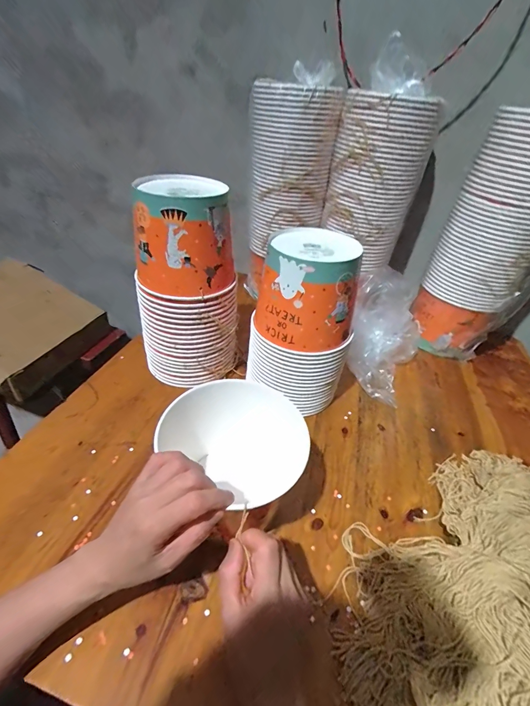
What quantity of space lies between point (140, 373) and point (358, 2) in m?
0.76

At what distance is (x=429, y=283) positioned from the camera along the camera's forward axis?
26.35 inches

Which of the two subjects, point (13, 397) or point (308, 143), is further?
point (13, 397)

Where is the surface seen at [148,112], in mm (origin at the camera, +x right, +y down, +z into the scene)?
(-328, -674, 905)

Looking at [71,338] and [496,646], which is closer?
[496,646]

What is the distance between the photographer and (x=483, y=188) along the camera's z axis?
57.7cm

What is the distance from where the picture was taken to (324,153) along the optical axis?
61.3 cm

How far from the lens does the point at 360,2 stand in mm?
563

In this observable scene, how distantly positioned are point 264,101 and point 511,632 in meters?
0.78

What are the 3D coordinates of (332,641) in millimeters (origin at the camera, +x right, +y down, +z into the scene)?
(68, 291, 326)

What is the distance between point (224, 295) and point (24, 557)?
0.41 meters

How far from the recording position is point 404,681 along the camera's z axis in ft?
0.98

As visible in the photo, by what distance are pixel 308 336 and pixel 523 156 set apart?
1.558ft

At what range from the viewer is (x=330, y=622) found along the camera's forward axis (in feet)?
1.11

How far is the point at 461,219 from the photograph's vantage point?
614 mm

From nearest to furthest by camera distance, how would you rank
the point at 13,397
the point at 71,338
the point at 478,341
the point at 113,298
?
the point at 478,341, the point at 13,397, the point at 71,338, the point at 113,298

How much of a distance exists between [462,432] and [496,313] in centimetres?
25.0

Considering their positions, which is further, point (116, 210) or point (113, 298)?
point (113, 298)

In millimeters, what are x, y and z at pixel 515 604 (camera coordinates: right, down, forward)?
(247, 248, 318)

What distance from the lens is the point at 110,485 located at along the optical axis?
43.9 cm

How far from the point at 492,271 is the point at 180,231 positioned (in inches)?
22.26

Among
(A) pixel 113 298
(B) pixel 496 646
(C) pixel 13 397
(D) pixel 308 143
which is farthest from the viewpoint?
(A) pixel 113 298

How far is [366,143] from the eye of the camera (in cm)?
54.9
